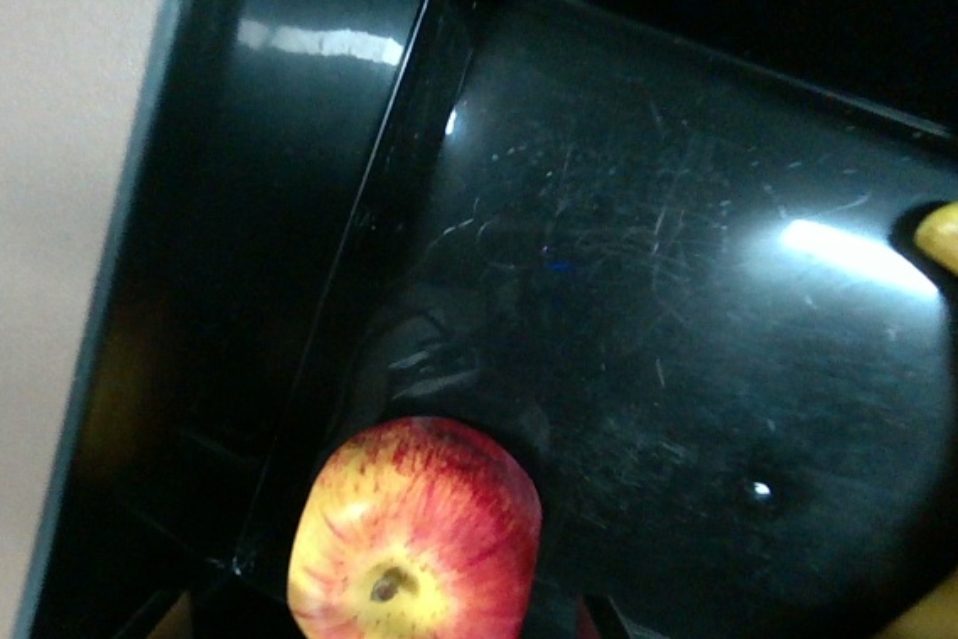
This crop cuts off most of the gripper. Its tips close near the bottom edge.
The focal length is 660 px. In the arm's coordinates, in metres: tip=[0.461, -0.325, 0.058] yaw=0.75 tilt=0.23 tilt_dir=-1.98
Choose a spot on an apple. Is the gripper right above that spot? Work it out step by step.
Apple: at (417, 533)
Where the gripper would land: (384, 637)
Gap right in the image ~ 0.010 m
Gap up in the image ~ 0.030 m
Image right, in the arm's axes = (cos(yaw), sin(yaw)) = (cos(0.75), sin(0.75)) = (0.732, 0.682)
Image up, in the arm's axes = (-sin(yaw), cos(yaw)) = (-0.682, 0.732)
Move = gap right * image right + gap up * image up = 0.010 * (0.732, 0.682) + 0.030 * (-0.682, 0.732) = (-0.013, 0.029) m
Target = tip + move = (0.461, -0.325) + (-0.013, 0.029) = (0.448, -0.296) m
Length of the move = sqrt((-0.013)**2 + 0.029**2) = 0.032 m
Lined up (within 0.02 m)? 0.032 >= 0.02, so no
